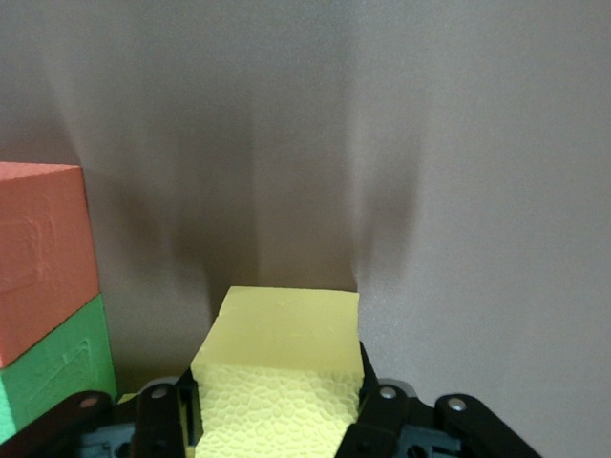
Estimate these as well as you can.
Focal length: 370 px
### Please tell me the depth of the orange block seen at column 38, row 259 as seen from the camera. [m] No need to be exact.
The orange block seen at column 38, row 259 sits about 0.14m away.

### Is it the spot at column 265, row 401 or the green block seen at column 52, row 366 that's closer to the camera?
Pretty sure it's the spot at column 265, row 401.

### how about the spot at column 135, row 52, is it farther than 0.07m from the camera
yes

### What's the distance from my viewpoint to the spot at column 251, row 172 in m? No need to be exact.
0.16m or so.

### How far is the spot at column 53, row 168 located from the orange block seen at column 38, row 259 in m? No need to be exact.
It's about 0.04m.

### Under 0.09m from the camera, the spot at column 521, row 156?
no

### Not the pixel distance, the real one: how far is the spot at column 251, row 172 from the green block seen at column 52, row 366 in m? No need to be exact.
Around 0.11m, point to point.

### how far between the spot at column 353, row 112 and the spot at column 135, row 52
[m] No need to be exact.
Best guess: 0.09m.

